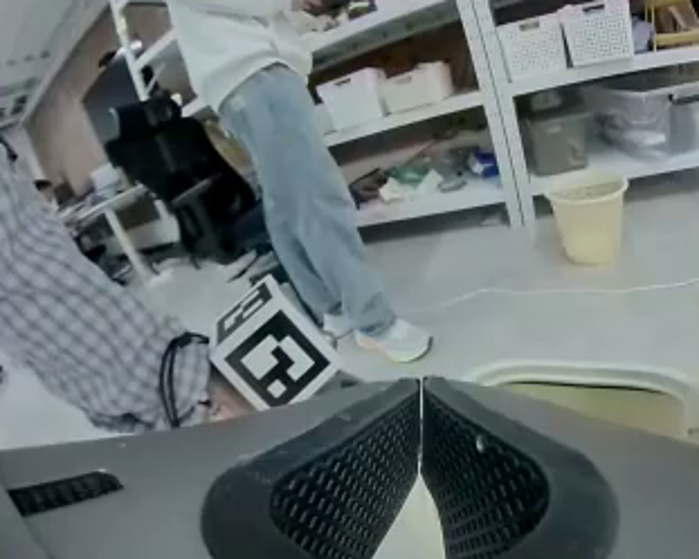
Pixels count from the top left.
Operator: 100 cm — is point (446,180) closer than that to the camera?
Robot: No
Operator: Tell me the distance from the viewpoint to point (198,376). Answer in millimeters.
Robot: 235
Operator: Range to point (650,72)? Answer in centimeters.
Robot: 93.8
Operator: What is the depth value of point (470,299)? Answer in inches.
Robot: 44.0
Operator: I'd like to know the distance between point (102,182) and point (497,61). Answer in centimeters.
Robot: 373.3
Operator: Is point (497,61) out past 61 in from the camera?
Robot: No
